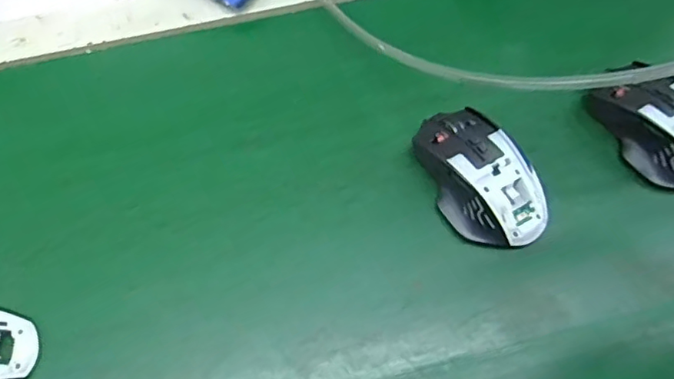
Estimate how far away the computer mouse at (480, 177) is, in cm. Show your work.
Edge pixels: (452, 111), (513, 248)
Physical size ≈ 11.3 cm
Size in the image = √((513 − 452)² + (248 − 111)²) = 150 px
Focal length ≈ 560 px
Distance from the camera = focal length × physical size / size in the image = 560 × 11.3 / 150 = 42.2 cm
